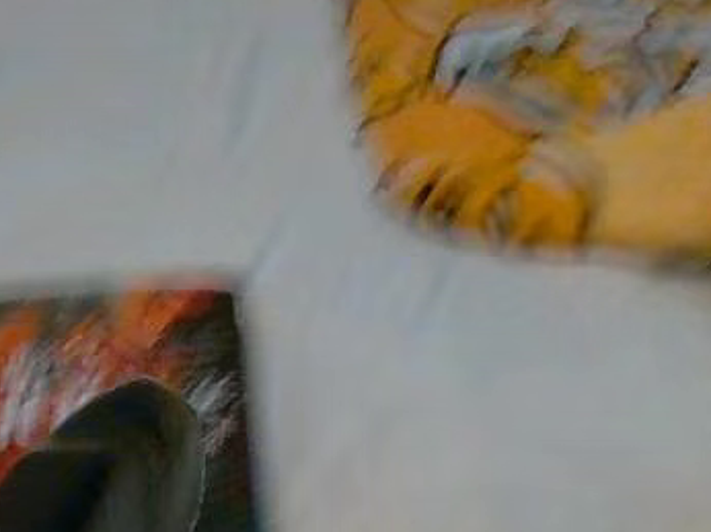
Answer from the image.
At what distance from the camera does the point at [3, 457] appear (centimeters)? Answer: 27.8 cm
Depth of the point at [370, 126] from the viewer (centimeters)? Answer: 51.2 cm
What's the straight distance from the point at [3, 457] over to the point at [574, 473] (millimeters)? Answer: 193 mm
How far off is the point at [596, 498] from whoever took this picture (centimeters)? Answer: 27.4 cm
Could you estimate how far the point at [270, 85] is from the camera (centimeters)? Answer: 57.1 cm
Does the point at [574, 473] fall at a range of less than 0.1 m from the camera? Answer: No
